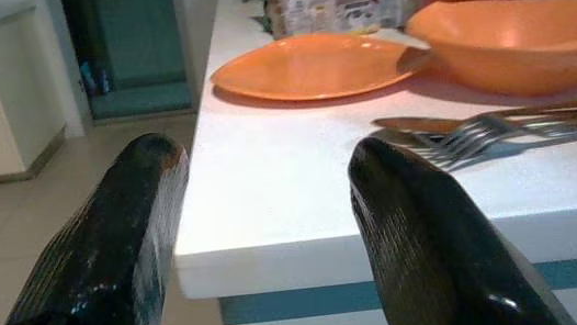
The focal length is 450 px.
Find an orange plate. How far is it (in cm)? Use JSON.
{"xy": [307, 66], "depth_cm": 52.2}
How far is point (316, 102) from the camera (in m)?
0.412
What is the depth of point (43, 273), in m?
0.062
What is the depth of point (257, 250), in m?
0.243
